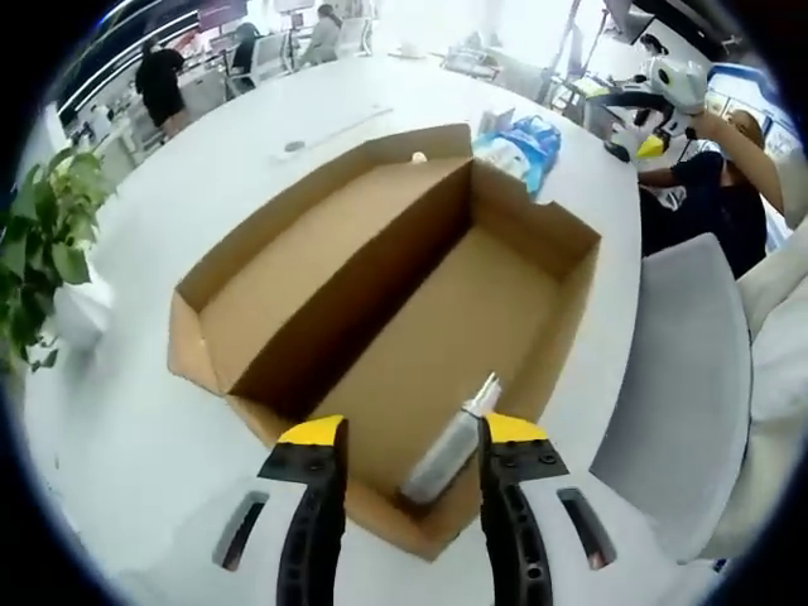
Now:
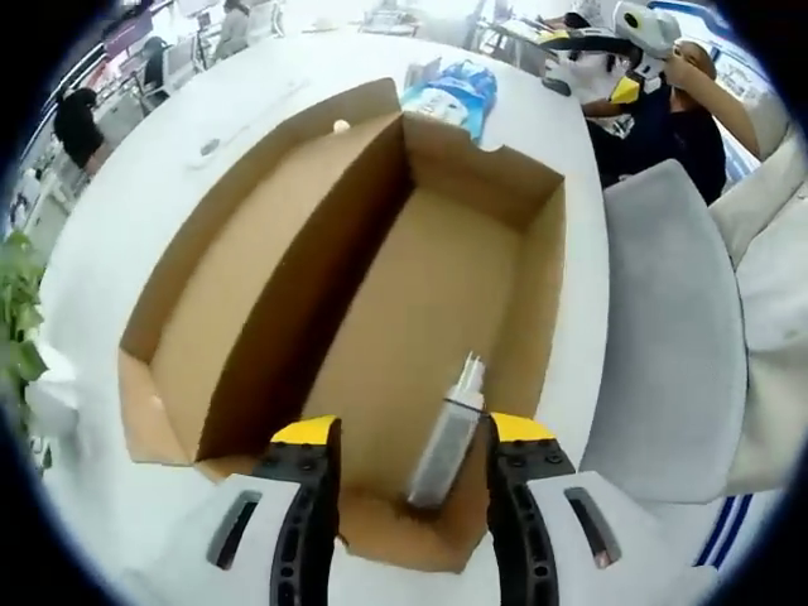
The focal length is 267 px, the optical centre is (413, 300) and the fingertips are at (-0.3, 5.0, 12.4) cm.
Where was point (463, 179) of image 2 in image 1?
[515, 226]
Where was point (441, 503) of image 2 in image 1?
[433, 499]
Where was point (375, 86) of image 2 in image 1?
[452, 129]
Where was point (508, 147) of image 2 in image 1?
[557, 203]
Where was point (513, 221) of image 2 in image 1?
[552, 270]
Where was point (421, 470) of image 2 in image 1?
[419, 468]
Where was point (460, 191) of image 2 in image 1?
[510, 236]
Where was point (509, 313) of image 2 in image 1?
[533, 348]
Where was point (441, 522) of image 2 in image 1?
[429, 517]
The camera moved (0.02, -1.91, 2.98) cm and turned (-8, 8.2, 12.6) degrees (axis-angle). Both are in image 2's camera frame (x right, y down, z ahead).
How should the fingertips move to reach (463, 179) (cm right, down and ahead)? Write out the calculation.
In image 1: (515, 226)
Lens distortion: small
Corrected for the turn = (515, 226) rotated by (8, -8.2, -12.6) degrees = (455, 171)
Shift in x = 455 − 463 = -8 px, too small to triangulate
Estimated depth ≈ 23.4 cm
Right of the camera ≈ 4.8 cm
Down from the camera ≈ -11.5 cm
From the fingertips = (right, down, depth) − fingertips = (4.8, -11.5, 23.4) − (-0.3, 5.0, 12.4) = (5.1, -16.5, 11.0) cm
Between the fingers? no
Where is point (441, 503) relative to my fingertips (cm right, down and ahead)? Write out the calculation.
In image 1: (433, 499)
Lens distortion: too large to triangulate
Estimated depth ≈ 14.1 cm
Right of the camera ≈ 1.9 cm
Down from the camera ≈ 13.7 cm
From the fingertips = (right, down, depth) − fingertips = (1.9, 13.7, 14.1) − (-0.3, 5.0, 12.4) = (2.2, 8.7, 1.7) cm
Between the fingers? no
